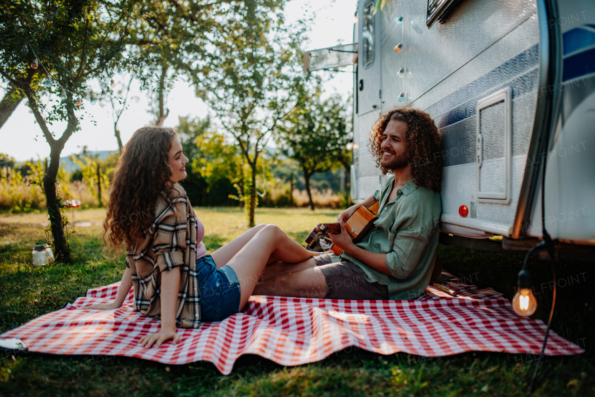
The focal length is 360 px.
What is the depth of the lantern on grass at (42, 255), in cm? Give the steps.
Endpoints: (32, 256), (54, 256)
Actual size ≈ 25.3 cm
Apparent size = 54 − 32 = 22 px
Depth = focal length × actual size ÷ apparent size = 360 × 25.3 ÷ 22 = 414.0 cm
